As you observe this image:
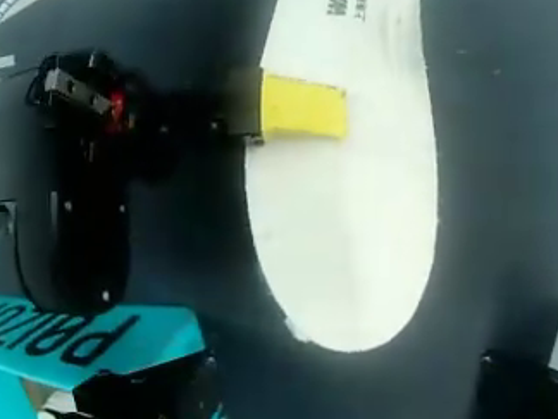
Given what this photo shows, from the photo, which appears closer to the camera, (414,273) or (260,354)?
(414,273)

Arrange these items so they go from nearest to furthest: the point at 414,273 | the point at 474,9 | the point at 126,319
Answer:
the point at 414,273 < the point at 474,9 < the point at 126,319

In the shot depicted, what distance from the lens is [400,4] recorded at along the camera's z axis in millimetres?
148

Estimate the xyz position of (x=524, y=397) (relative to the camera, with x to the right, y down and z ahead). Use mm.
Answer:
(57, 45, 64)

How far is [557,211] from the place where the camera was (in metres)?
0.276

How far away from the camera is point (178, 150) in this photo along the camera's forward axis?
0.338 metres

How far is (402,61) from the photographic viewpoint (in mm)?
148

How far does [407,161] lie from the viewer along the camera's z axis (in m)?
0.148

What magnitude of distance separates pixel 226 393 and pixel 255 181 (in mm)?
320

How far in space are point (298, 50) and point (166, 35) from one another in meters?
0.235

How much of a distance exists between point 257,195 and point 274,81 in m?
0.047

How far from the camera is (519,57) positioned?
0.860ft

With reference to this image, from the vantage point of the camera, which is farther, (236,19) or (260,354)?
(260,354)

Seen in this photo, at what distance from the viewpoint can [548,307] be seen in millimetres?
291

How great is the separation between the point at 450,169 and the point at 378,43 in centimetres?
18.4

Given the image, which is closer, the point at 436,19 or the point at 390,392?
the point at 436,19

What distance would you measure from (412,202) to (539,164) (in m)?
0.226

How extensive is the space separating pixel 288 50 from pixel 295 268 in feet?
0.310

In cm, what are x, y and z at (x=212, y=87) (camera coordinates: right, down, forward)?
(-6.4, -11.2, 32.1)

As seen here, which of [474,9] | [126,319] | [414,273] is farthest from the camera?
[126,319]

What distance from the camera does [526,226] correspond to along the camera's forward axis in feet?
0.938

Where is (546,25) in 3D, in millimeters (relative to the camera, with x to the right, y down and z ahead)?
(247, -188, 249)

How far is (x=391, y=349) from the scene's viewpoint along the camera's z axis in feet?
1.087
